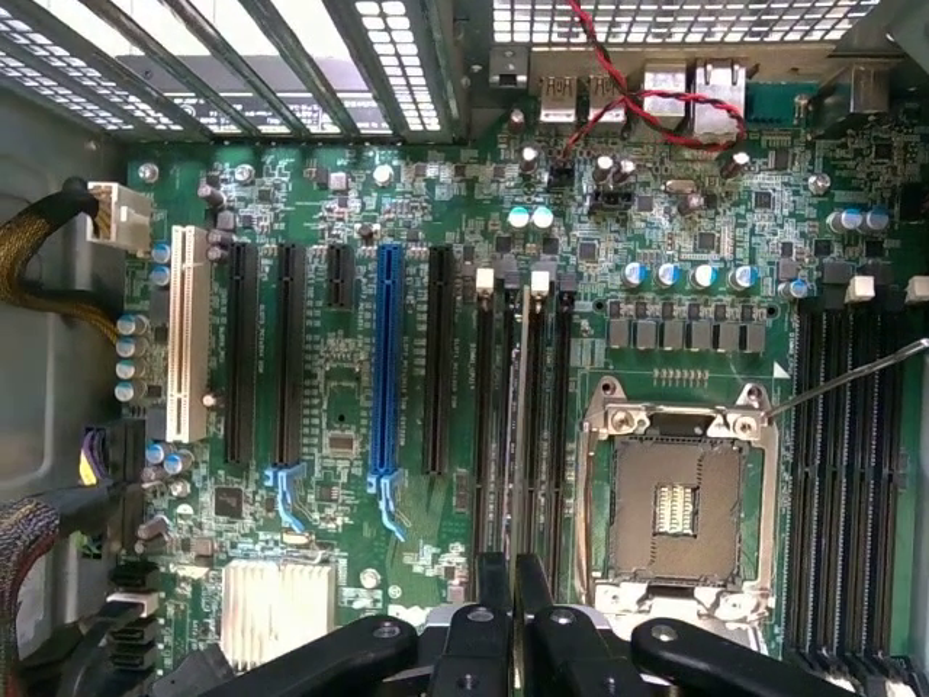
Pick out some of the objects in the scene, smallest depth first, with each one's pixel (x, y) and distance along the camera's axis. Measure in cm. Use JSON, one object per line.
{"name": "black PCIe slot", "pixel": [890, 382], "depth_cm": 21.5}
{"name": "black PCIe slot", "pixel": [860, 463], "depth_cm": 21.5}
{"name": "black PCIe slot", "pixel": [809, 352], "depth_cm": 21.6}
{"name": "black RAM slot", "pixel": [833, 426], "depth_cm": 21.7}
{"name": "blue capacitor", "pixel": [635, 273], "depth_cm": 21.8}
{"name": "black PCIe slot", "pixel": [510, 296], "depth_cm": 22.1}
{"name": "white PCI slot", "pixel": [190, 269], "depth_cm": 22.3}
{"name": "black PCIe slot", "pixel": [558, 431], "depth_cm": 22.5}
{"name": "green motherboard", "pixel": [687, 282], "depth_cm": 22.5}
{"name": "black PCIe slot", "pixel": [536, 314], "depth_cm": 22.5}
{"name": "black RAM slot", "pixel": [440, 310], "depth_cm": 22.5}
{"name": "blue PCIe slot", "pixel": [389, 289], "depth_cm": 22.6}
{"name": "black PCIe slot", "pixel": [291, 257], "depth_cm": 22.6}
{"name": "black RAM slot", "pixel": [340, 256], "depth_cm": 22.8}
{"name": "black PCIe slot", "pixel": [484, 418], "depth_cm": 22.9}
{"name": "blue capacitor", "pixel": [160, 276], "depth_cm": 23.1}
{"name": "blue capacitor", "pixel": [160, 253], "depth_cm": 23.1}
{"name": "black RAM slot", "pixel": [241, 356], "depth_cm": 23.2}
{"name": "blue capacitor", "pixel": [156, 453], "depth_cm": 23.3}

